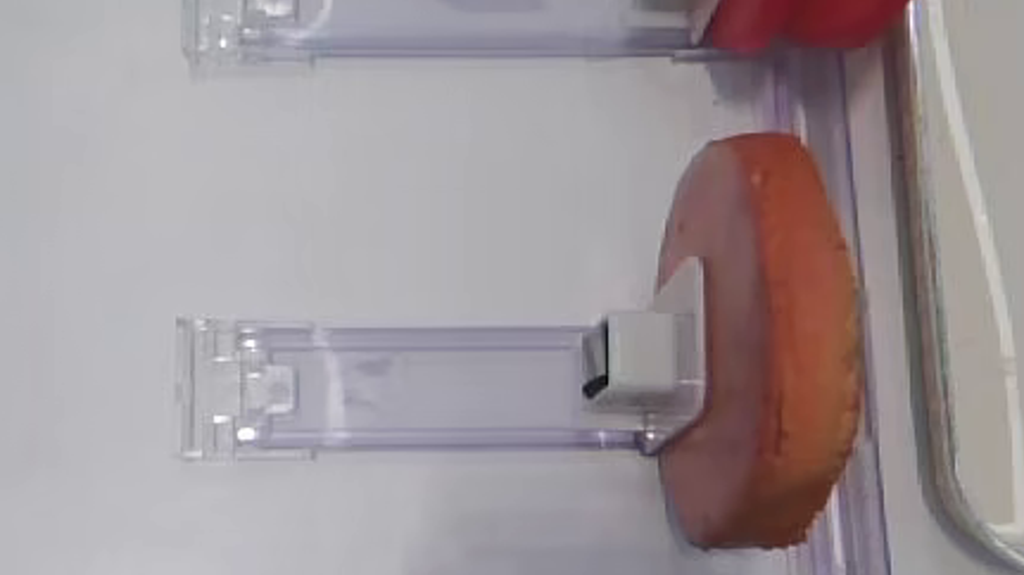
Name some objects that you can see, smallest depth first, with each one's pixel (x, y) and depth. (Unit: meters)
orange round sponge: [775, 431]; 0.226 m
clear plastic rail: [243, 386]; 0.318 m

